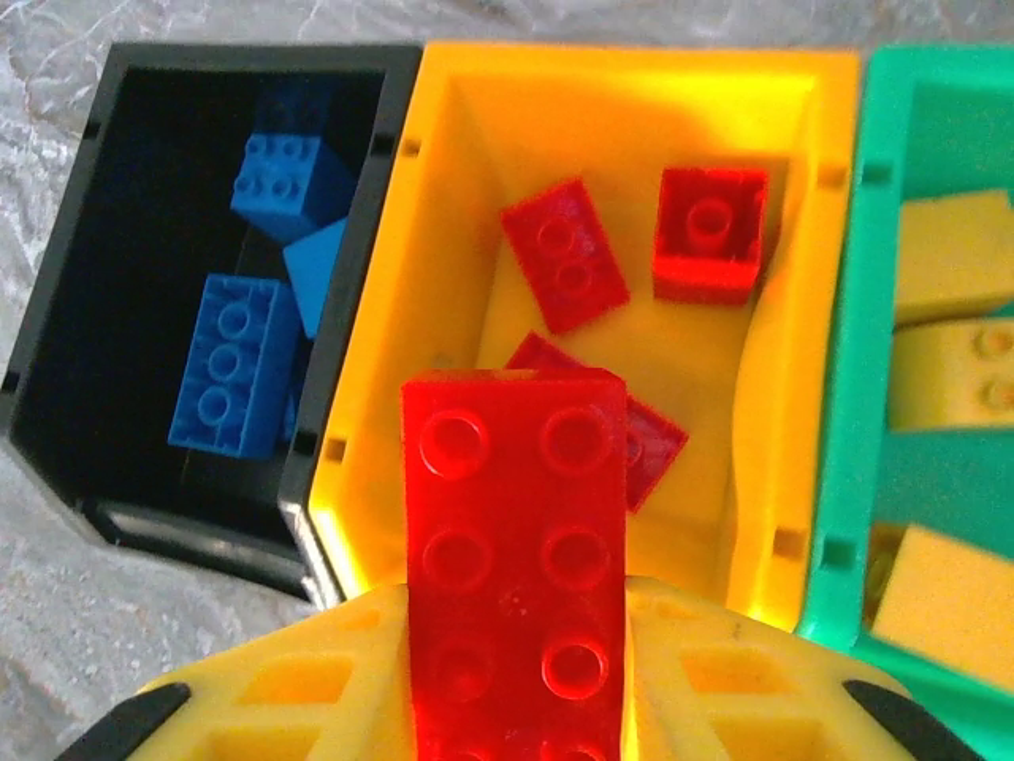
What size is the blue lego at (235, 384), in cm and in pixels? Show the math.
True span: about 6.6 cm
Edge pixels: (218, 454), (262, 279)
Span in the image = sqrt((262 - 218)^2 + (454 - 279)^2) = 180 px
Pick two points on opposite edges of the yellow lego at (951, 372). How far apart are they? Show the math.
True span: about 3.2 cm
Edge pixels: (951, 322), (951, 427)
Span in the image = 427 - 322 = 105 px
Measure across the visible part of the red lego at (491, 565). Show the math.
True span: about 2.9 cm
Edge pixels: (407, 565), (623, 565)
Span in the image = 623 - 407 = 216 px
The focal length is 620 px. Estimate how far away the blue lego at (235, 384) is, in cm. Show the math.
Distance = focal length * true span / span in the image = 620 * 6.6 / 180 = 22.7 cm
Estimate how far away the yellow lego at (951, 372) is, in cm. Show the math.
Distance = focal length * true span / span in the image = 620 * 3.2 / 105 = 18.9 cm
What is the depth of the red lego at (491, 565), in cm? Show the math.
Distance = focal length * true span / span in the image = 620 * 2.9 / 216 = 8.3 cm
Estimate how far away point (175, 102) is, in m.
0.227
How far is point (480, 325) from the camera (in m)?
0.240
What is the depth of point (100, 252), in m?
0.216
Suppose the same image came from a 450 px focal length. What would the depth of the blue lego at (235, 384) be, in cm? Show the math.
Distance = focal length * true span / span in the image = 450 * 6.6 / 180 = 16.5 cm
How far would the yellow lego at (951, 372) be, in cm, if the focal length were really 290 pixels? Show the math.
Distance = focal length * true span / span in the image = 290 * 3.2 / 105 = 8.8 cm
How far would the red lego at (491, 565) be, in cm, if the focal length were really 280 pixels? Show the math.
Distance = focal length * true span / span in the image = 280 * 2.9 / 216 = 3.8 cm
